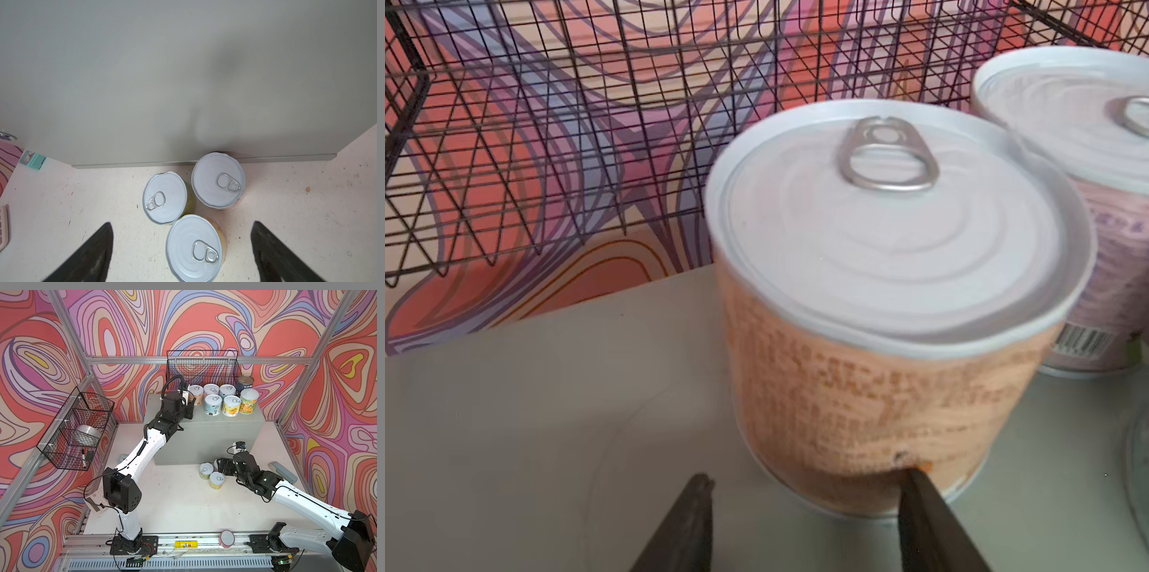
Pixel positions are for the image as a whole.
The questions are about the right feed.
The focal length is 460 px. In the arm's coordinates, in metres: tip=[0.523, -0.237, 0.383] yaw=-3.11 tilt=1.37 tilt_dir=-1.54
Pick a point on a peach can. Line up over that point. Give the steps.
Peach can: at (884, 334)
Spot straight below the gripper: (800, 540)
Offset right in the picture ≈ 0.011 m
Offset up in the picture ≈ 0.004 m
Picture right, in the arm's axes = (cos(yaw), sin(yaw)) = (cos(-3.11), sin(-3.11)) = (-1.000, -0.032)
Picture up, in the arm's axes = (-sin(yaw), cos(yaw)) = (0.032, -1.000)
Move = offset right × picture right + offset up × picture up = 0.011 × (-1.000, -0.032) + 0.004 × (0.032, -1.000) = (-0.011, -0.004) m
New position = tip + move = (0.523, -0.237) + (-0.011, -0.004) = (0.512, -0.241) m
Length of the move = √((-0.011)² + (-0.004)²) = 0.012 m
Lined up before moving (within 0.02 m)? 0.012 < 0.02, so yes
